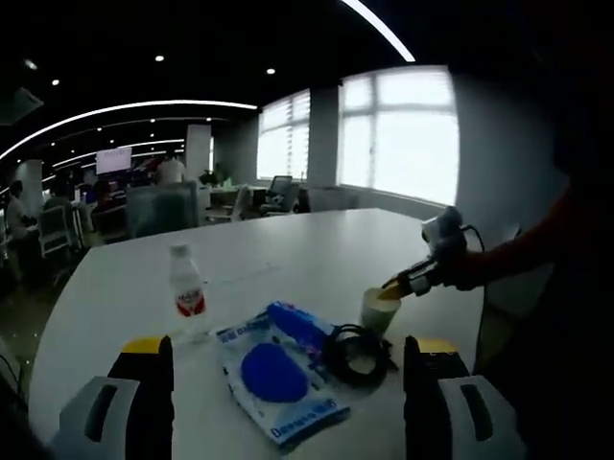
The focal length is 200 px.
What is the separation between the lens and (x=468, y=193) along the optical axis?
145.4cm

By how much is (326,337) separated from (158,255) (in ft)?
2.13

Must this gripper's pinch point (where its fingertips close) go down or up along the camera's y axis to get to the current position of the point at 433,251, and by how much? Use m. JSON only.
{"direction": "up", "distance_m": 0.034}

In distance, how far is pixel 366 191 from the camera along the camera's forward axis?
2.43 m

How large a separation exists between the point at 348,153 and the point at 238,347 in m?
2.78

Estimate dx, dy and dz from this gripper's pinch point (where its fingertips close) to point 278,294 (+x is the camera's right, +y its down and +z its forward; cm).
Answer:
(-4.7, 6.8, 31.8)

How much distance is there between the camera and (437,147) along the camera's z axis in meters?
1.61

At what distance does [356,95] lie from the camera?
2.20 m

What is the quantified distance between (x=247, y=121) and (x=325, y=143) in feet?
9.84

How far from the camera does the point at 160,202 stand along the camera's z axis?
0.94m

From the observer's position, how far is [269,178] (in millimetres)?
4169

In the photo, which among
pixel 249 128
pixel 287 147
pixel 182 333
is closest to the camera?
pixel 182 333

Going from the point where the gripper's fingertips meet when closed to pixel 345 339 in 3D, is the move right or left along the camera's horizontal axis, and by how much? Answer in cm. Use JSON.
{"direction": "right", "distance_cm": 7.7}

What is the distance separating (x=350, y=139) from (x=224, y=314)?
2.76m

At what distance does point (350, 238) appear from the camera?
30.59 inches

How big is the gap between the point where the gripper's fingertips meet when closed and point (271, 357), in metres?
0.21

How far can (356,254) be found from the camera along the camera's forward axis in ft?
2.10

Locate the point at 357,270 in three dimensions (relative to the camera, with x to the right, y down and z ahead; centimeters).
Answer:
(15.4, 8.1, 53.9)

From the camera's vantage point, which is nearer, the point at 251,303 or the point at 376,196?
the point at 251,303

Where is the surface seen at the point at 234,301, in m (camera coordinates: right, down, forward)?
(-0.143, 0.130, 0.413)

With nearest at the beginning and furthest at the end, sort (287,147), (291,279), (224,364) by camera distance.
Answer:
(224,364) → (291,279) → (287,147)

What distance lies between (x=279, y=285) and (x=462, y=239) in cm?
39.8

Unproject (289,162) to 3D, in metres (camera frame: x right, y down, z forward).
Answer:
(-0.216, -1.465, 3.600)

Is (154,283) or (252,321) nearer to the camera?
(252,321)

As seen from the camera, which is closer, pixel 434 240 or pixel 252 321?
pixel 434 240

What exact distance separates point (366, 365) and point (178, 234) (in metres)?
0.91

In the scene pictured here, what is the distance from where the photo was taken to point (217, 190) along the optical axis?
291.8cm
